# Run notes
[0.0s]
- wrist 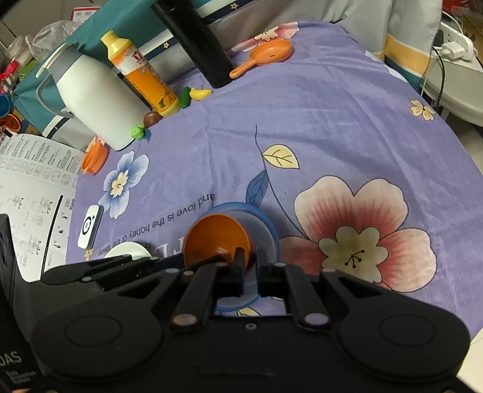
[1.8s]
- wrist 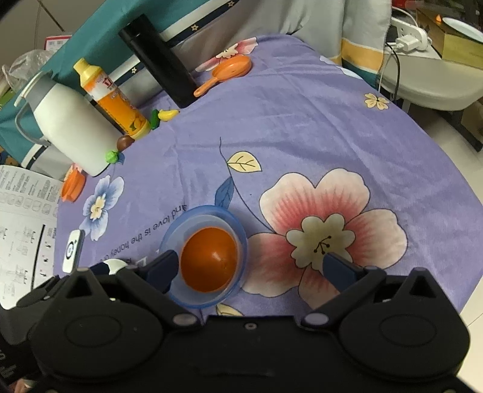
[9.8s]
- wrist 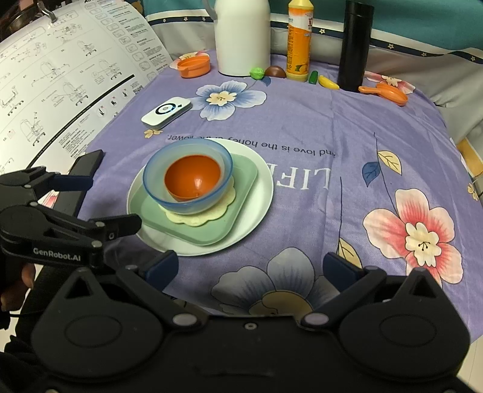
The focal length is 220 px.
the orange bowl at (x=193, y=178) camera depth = 0.262 m.
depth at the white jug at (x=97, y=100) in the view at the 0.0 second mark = 0.374 m.
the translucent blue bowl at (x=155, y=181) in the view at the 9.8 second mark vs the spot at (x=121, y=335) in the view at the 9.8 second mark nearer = The spot at (x=121, y=335) in the view at the 9.8 second mark.
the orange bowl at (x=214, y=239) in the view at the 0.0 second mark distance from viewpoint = 0.171 m.
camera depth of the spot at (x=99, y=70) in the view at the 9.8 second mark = 0.438 m.
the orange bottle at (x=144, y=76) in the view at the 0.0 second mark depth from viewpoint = 0.355 m.
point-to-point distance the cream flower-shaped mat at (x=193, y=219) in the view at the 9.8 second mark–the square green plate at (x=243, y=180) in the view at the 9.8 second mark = 0.081 m.
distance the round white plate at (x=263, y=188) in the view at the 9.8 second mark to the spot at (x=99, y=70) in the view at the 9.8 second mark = 0.582 m.
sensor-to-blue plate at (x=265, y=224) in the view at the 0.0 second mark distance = 0.182 m.
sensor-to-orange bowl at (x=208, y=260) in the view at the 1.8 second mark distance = 0.176 m.
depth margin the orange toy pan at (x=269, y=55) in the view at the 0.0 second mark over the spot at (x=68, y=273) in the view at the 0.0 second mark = 0.275 m.
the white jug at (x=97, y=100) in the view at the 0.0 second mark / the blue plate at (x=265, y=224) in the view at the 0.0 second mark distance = 0.466 m.
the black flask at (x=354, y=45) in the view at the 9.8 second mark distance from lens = 0.371 m.
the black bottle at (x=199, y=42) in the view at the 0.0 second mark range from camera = 0.334 m.
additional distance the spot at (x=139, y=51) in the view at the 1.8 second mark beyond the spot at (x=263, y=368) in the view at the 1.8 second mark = 0.285 m.
